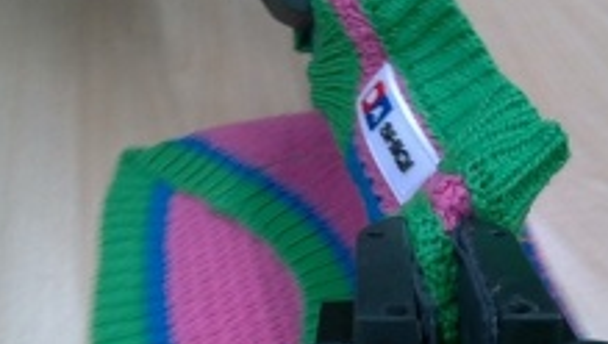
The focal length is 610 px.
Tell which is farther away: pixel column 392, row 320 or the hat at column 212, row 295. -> That would be the hat at column 212, row 295.
